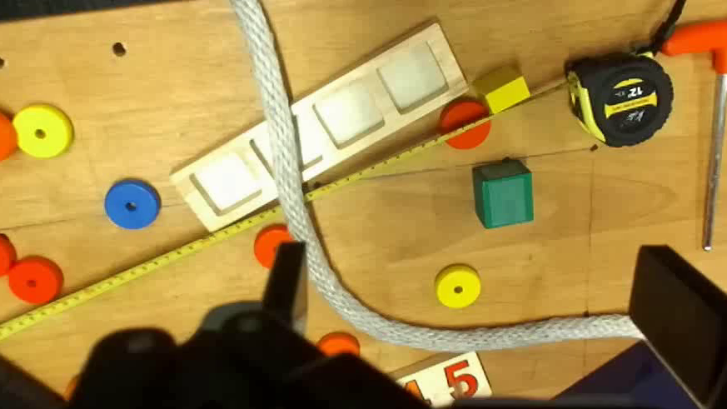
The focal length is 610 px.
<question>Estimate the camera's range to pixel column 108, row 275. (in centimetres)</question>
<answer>Pixel column 108, row 275 sits about 47.3 cm away.</answer>
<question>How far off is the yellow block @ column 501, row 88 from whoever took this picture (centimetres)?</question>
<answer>Roughly 40.3 cm from the viewpoint.</answer>
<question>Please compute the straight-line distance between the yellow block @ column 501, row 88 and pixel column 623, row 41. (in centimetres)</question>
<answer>That's roughly 10.1 cm.</answer>
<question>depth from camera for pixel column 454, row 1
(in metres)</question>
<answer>Roughly 0.403 m from the viewpoint.</answer>
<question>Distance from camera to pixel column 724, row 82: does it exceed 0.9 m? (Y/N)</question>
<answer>N</answer>
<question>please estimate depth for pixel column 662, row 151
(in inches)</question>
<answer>Roughly 18.4 in.</answer>
